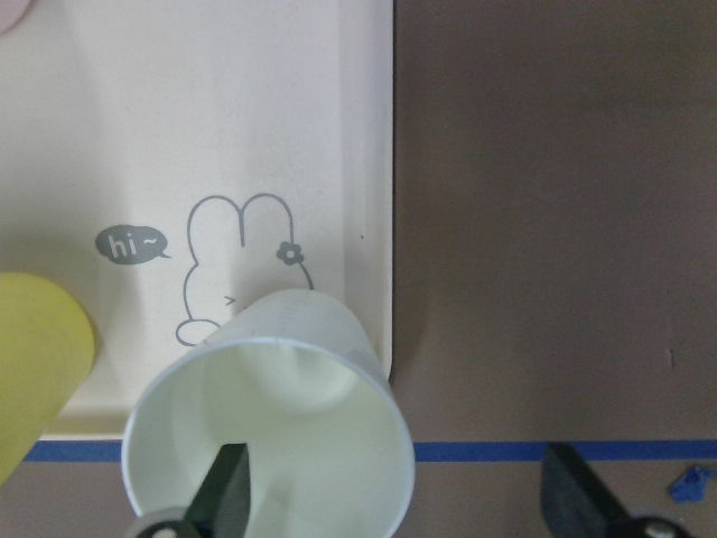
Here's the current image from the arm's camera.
Please identify which of the brown tabletop located at (538, 224) and the white cup located at (303, 336) is nearest the camera.
a) the white cup
b) the brown tabletop
a)
How much larger is the depth of point (597, 349) than that of point (242, 56)?
a) 32 mm
b) 18 mm
c) 58 mm
d) 10 mm
a)
which of point (74, 139) and point (26, 511) does the camera see from farther away
a) point (74, 139)
b) point (26, 511)
b)
How far would I have to move to get from the white cup located at (303, 336) to the brown tabletop located at (538, 224) in a straight line?
a) 113 mm
b) 58 mm
c) 15 mm
d) 30 mm
a)
Judging by depth only, is point (182, 474) nearer to the viewer than point (621, 335)?
a) No
b) Yes
b)
What distance is there between point (242, 56) and point (26, 511)?
a) 681 mm
b) 224 mm
c) 391 mm
d) 1186 mm
b)
Estimate the distance from the camera to point (565, 258).
a) 48 mm
b) 212 mm
c) 101 mm
d) 23 mm
b)
Report the point-to-point distance between point (182, 474) and point (621, 335).
a) 275 mm
b) 180 mm
b)
